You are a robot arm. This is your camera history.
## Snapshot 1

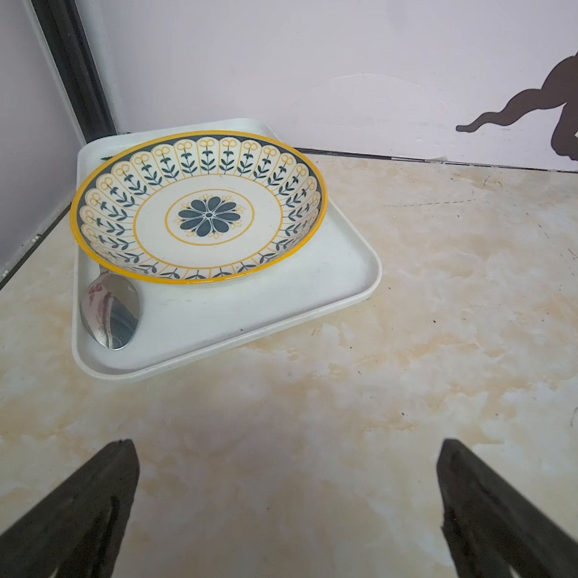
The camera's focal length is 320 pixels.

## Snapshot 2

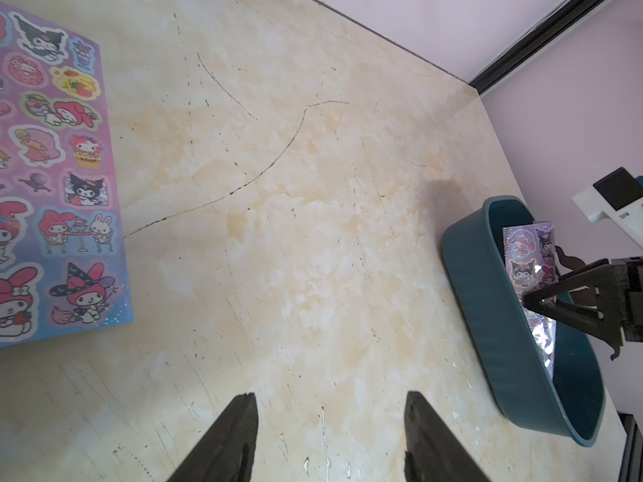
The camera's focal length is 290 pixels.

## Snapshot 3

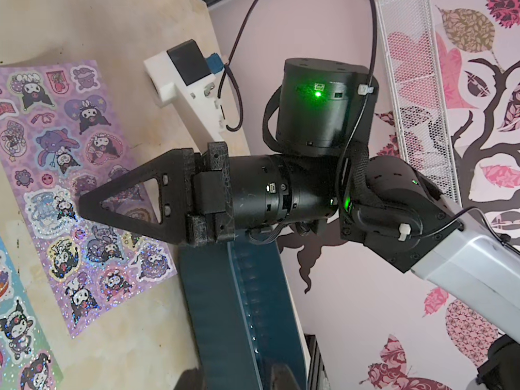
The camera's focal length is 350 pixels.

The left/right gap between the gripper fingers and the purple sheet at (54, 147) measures 12.4 cm to the left.
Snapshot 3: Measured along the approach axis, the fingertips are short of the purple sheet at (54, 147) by 16.8 cm.
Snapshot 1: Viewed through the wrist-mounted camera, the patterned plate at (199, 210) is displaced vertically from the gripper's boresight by 0.8 cm up.
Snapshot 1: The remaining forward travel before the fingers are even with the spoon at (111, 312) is 12.2 cm.
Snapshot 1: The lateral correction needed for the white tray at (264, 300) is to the left.
